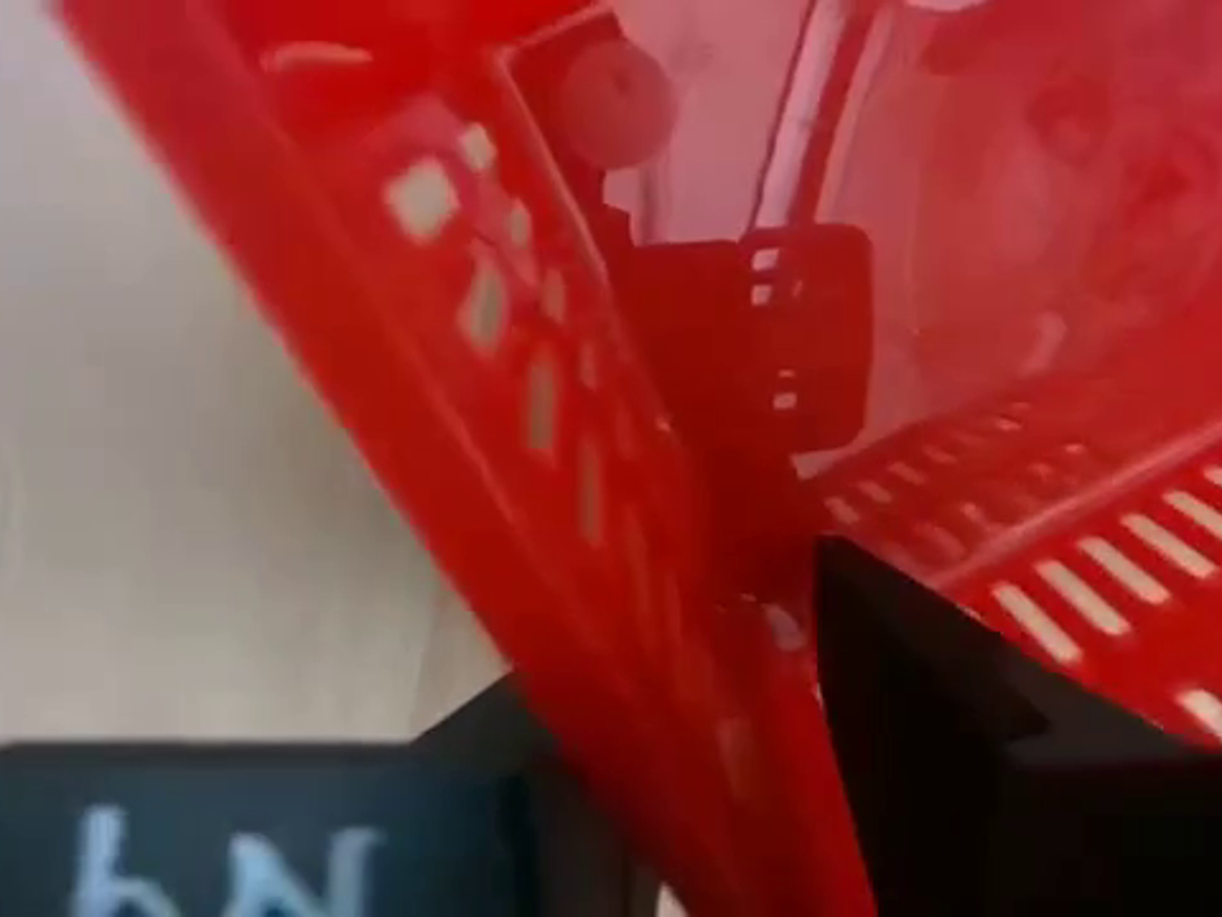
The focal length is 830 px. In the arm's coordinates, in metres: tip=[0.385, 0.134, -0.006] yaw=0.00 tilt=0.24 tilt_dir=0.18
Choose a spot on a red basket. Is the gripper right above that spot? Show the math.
Red basket: pixel (1067, 347)
Spot straight below the gripper: (734, 575)
Error right in the picture ≈ 0.053 m
Error up in the picture ≈ 0.029 m
Picture right, in the arm's axes = (cos(yaw), sin(yaw)) = (cos(0.00), sin(0.00)) = (1.000, 0.000)
Picture up, in the arm's axes = (-sin(yaw), cos(yaw)) = (0.000, 1.000)
Move = error right × picture right + error up × picture up = 0.053 × (1.000, 0.000) + 0.029 × (0.000, 1.000) = (0.053, 0.029) m
Target = tip + move = (0.385, 0.134) + (0.053, 0.029) = (0.438, 0.163) m
Length of the move = √(0.053² + 0.029²) = 0.060 m
Lined up (within 0.02 m)? 0.060 ≥ 0.02, so no
